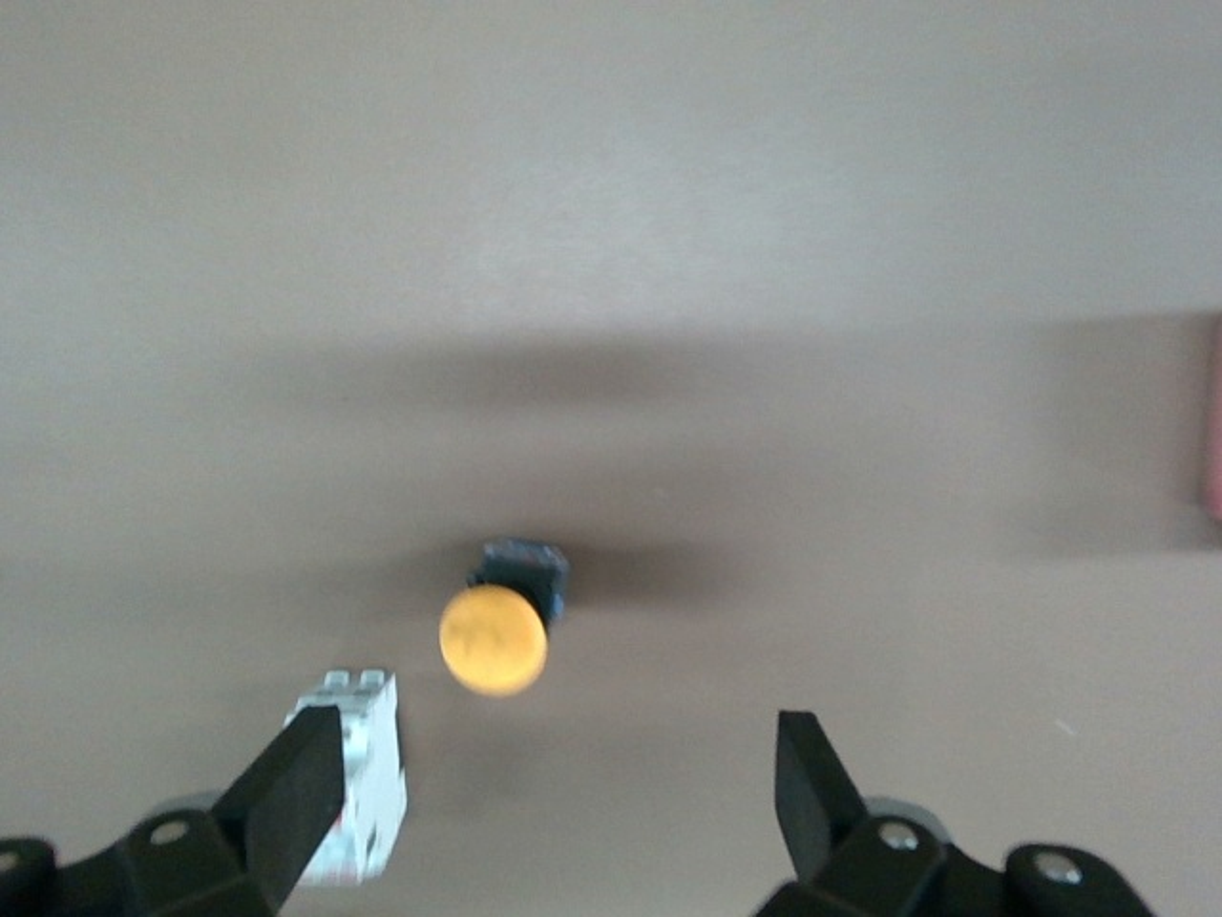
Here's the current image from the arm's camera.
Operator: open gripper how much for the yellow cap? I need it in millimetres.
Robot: 39 millimetres
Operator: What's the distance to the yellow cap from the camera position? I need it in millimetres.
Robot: 267 millimetres
